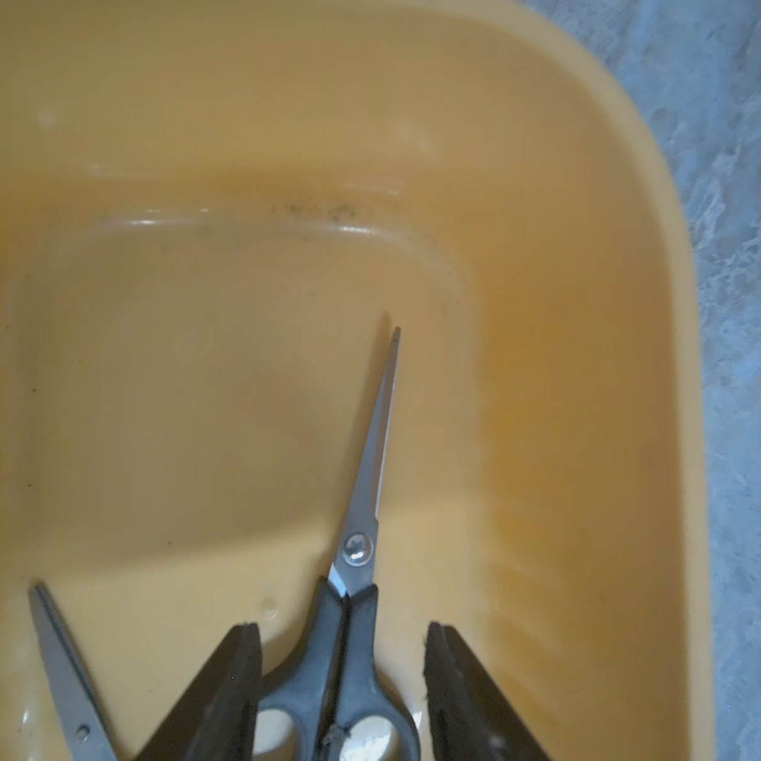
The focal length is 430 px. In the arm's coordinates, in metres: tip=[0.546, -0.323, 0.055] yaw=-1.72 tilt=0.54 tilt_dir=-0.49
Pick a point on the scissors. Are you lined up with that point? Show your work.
Scissors: at (322, 685)
Going straight down, the gripper lands at: (334, 583)
Offset right in the image ≈ -0.003 m
Offset up in the image ≈ -0.027 m
Image right, in the arm's axes = (cos(yaw), sin(yaw)) = (cos(-1.72), sin(-1.72)) = (-0.149, -0.989)
Image up, in the arm's axes = (-sin(yaw), cos(yaw)) = (0.989, -0.149)
Move = offset right * image right + offset up * image up = -0.003 * (-0.149, -0.989) + (-0.027) * (0.989, -0.149) = (-0.026, 0.007) m
Goal = tip + move = (0.546, -0.323) + (-0.026, 0.007) = (0.520, -0.316) m
Length of the move = sqrt((-0.026)^2 + 0.007^2) = 0.027 m
Lined up (within 0.02 m)? 0.027 >= 0.02, so no
